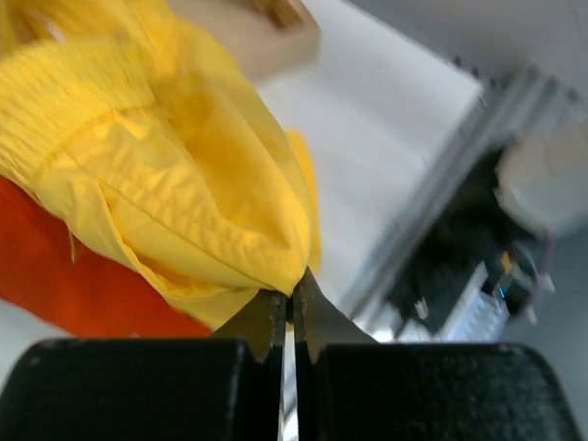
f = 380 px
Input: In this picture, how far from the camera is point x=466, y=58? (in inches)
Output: Around 22.0in
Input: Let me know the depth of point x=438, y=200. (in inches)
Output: Around 17.7in
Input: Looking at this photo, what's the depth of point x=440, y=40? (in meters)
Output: Around 0.571m
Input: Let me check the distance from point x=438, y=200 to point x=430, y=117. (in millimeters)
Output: Around 118mm
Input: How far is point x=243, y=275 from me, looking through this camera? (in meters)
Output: Around 0.120m
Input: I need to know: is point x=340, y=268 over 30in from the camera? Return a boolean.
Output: False
